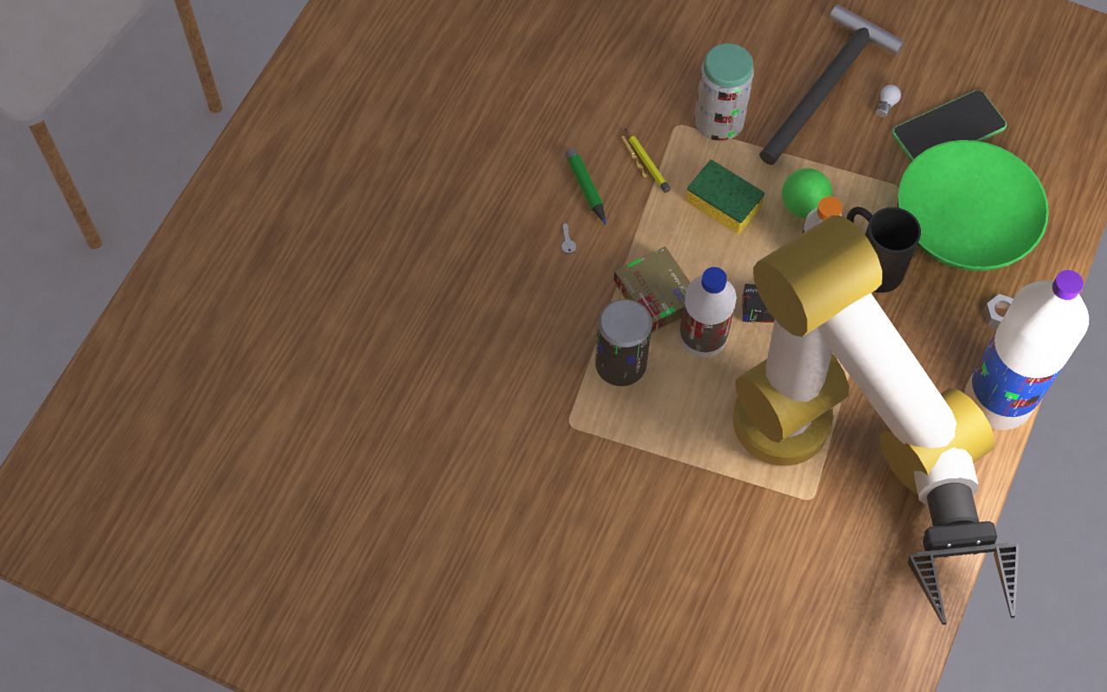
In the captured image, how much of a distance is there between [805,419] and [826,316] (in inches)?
10.19

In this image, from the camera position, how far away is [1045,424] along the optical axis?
305.3 cm

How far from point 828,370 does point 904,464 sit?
157mm

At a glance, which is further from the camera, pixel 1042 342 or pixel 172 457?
pixel 172 457

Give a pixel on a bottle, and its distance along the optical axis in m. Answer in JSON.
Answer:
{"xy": [707, 313], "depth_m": 2.009}

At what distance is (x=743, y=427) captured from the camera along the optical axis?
2.030 metres

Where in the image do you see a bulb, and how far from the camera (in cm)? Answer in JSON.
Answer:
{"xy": [887, 99], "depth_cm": 226.2}

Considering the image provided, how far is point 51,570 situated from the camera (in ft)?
6.499

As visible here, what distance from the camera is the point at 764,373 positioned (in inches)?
76.53

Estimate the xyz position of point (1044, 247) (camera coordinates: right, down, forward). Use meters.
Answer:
(0.654, -0.131, 2.186)

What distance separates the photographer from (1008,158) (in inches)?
86.25

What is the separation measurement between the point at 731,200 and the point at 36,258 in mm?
1609

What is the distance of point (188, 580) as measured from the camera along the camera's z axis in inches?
77.80

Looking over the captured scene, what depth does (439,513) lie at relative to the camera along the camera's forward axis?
79.37 inches

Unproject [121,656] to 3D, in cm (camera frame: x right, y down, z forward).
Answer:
(-75.0, 54.0, 284.8)

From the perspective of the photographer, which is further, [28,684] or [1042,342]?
[28,684]

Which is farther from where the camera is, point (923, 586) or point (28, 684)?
point (28, 684)

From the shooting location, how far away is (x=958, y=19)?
92.57 inches

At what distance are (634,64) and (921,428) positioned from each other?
70.9 cm
